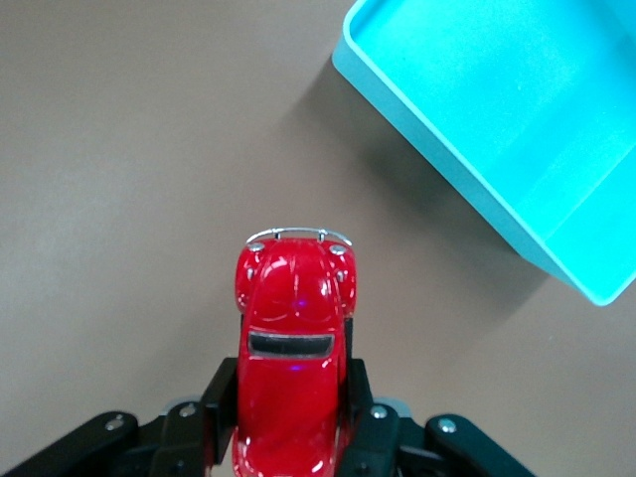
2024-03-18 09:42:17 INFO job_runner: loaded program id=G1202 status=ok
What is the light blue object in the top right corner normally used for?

Holding or storing things

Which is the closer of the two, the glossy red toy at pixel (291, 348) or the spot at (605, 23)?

the glossy red toy at pixel (291, 348)

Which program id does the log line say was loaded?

G1202

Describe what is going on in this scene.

A small shiny toy vehicle sits between the black jaws of a gripper at the bottom of the view. A bright blue plastic container is in the upper right, casting a shadow on a plain greyish surface.

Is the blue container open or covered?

The blue container is open, with no lid on it.

